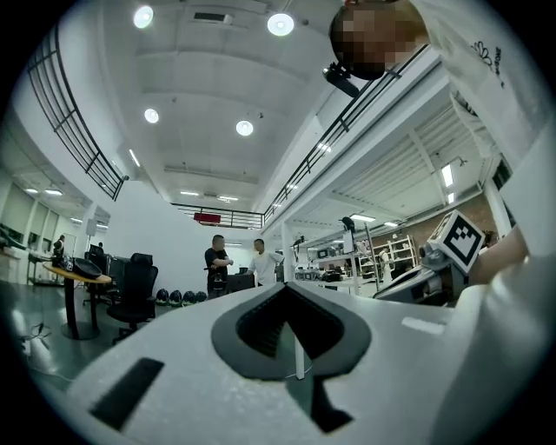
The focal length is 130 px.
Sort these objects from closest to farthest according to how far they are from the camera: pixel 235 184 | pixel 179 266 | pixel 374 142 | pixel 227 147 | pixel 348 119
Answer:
pixel 374 142, pixel 348 119, pixel 179 266, pixel 227 147, pixel 235 184

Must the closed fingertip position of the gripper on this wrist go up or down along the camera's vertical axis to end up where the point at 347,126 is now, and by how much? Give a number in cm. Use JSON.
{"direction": "up", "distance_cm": 173.9}

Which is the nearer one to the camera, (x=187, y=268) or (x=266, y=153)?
(x=187, y=268)

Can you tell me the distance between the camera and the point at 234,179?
6.920m

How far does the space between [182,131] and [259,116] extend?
10.520 feet

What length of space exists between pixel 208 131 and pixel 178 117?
50.71 inches

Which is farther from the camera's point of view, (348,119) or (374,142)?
(348,119)

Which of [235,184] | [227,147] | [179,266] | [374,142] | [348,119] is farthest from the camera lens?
[235,184]

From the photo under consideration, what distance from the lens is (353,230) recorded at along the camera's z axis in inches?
67.18

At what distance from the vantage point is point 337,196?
9.051 ft

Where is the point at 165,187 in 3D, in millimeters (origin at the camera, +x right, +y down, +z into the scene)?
(-7290, -2032, 6534)

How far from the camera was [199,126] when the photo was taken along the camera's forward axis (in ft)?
12.917

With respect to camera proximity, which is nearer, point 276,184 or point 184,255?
point 184,255

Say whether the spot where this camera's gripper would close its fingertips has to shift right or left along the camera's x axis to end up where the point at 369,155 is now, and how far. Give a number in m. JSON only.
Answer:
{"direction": "right", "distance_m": 1.238}

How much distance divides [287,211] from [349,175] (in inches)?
73.54

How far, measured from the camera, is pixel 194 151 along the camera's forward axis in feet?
16.182

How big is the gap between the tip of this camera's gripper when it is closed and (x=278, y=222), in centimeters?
395.2

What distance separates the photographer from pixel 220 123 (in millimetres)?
4028

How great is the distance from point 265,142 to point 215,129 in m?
2.039

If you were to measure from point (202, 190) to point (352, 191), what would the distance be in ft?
26.722

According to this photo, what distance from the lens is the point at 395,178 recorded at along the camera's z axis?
2.264m

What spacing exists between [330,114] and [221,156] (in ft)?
15.917

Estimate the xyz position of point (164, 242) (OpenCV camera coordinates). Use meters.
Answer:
(-3.267, 0.624, 2.926)

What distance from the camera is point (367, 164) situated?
174.9cm

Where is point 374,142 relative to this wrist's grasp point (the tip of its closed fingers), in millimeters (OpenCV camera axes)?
(1231, -1092, 1283)

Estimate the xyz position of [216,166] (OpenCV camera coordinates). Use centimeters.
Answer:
(-326.4, -266.9, 593.3)

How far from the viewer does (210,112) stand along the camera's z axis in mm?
3554
